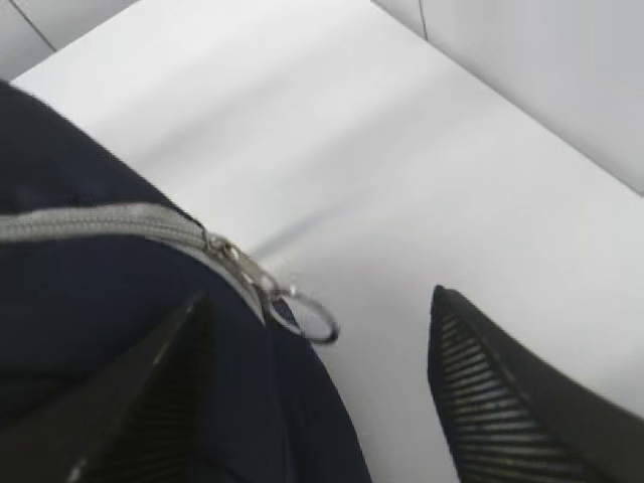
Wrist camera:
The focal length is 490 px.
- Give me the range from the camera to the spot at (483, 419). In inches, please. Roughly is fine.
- About 3 in
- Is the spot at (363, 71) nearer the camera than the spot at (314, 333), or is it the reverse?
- The spot at (314, 333)
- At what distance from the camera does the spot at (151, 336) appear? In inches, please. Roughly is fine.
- About 4 in
